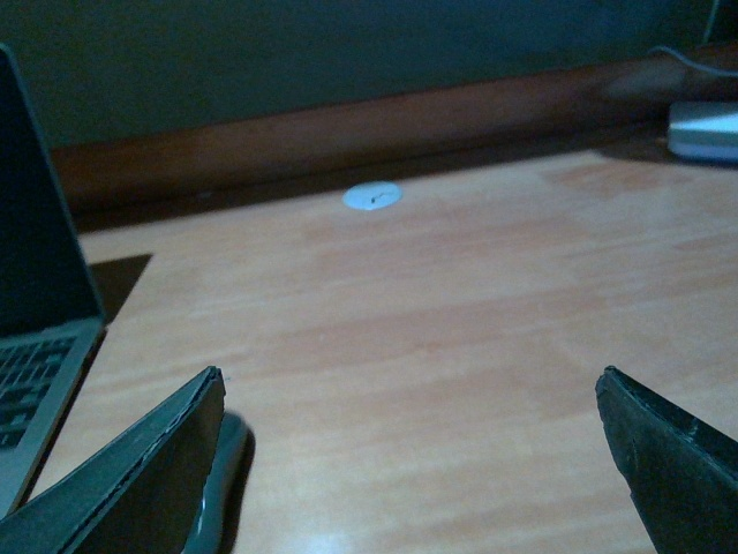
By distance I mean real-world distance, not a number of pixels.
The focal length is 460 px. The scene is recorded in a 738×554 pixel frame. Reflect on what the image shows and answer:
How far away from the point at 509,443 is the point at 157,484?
0.716 feet

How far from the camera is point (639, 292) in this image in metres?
0.339

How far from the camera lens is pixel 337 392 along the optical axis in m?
0.301

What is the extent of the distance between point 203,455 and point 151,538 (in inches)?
0.70

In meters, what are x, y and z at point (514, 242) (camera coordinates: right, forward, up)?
(0.132, 0.417, 0.036)

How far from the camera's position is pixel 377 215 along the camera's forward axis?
501mm

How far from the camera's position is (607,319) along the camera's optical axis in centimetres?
32.2

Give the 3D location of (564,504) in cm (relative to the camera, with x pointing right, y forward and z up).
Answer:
(9.5, 22.1, -10.8)

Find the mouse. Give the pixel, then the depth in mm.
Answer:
(233, 462), 233 mm

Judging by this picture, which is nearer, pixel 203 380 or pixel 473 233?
pixel 203 380

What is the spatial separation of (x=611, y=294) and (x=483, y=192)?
0.683 feet

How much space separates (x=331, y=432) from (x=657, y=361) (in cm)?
20.7

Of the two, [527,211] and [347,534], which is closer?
[347,534]

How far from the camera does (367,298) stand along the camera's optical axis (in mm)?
381

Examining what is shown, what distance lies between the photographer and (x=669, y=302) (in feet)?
1.068

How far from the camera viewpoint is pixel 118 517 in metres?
0.065

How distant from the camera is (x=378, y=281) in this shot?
0.399m

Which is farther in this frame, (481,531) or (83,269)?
(83,269)
